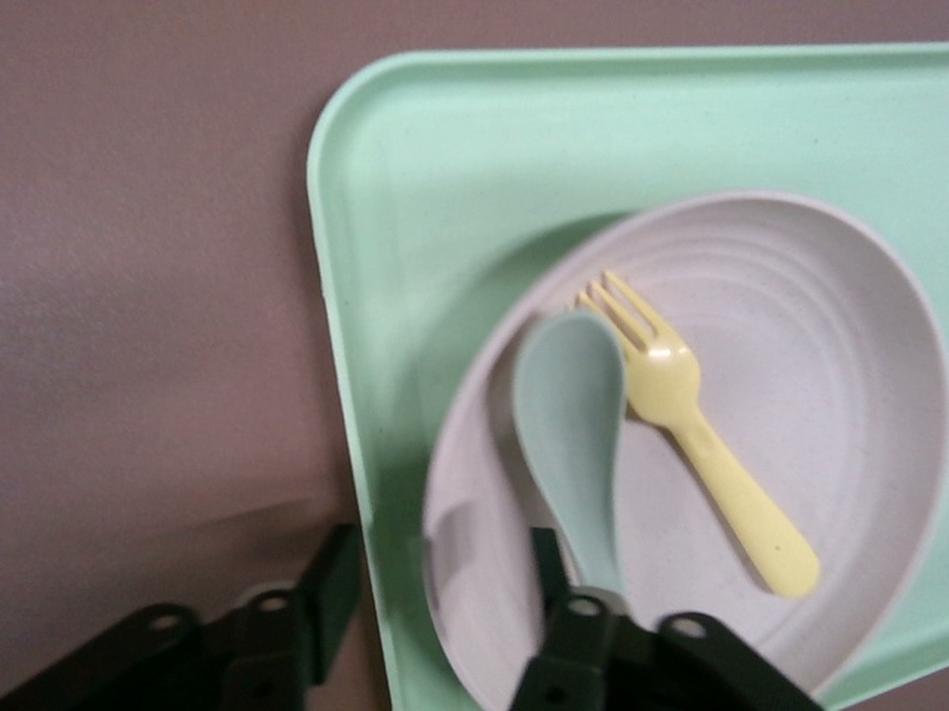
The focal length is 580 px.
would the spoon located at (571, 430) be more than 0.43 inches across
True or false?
true
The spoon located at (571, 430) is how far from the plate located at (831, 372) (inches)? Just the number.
4.6
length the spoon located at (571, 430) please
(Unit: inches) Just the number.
2.8
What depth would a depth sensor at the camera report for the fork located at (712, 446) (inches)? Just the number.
7.7
